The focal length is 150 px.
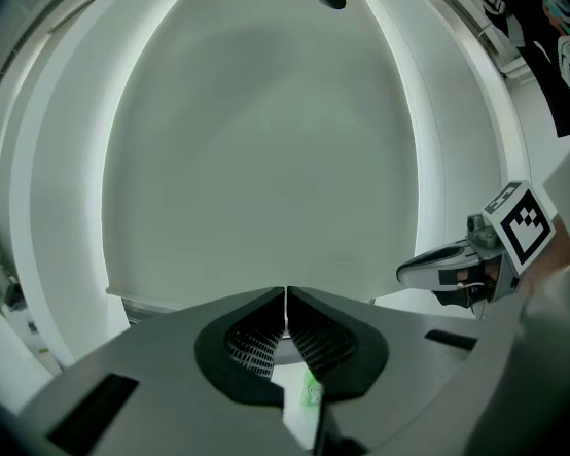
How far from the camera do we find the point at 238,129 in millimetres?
247

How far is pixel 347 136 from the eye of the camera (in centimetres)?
27.9

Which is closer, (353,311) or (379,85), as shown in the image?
(353,311)

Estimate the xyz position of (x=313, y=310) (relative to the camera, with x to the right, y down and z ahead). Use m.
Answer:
(0.015, 0.045, 0.080)

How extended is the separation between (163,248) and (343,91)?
0.510 meters

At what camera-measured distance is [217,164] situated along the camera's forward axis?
25.2cm

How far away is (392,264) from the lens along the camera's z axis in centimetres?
34.4

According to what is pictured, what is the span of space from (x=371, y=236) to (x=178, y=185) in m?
0.409

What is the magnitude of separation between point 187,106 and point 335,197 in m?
0.352

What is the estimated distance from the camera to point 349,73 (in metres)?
0.255

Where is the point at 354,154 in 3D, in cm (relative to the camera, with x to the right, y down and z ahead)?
(14.6, -15.1, 28.7)

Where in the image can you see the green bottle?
(312, 392)

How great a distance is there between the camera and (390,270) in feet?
1.137

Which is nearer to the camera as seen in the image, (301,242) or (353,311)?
(353,311)

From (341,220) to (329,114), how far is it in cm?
22.4

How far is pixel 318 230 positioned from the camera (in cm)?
30.0

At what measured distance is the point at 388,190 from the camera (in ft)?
1.020

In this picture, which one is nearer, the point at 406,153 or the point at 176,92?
the point at 176,92
